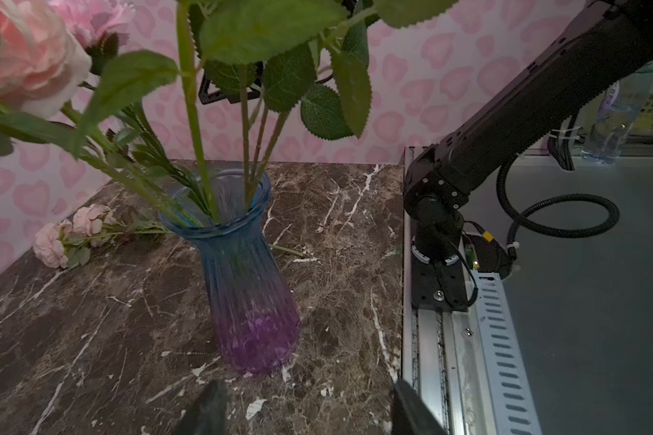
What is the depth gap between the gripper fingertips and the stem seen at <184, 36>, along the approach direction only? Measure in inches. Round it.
About 4 inches.
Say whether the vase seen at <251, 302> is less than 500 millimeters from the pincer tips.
Yep.
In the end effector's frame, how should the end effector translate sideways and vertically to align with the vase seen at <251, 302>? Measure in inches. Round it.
2 inches left, 5 inches down.
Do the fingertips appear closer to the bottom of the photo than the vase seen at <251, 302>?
Yep.
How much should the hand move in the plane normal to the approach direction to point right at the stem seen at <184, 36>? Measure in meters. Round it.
0.05 meters left, 0.09 meters up.
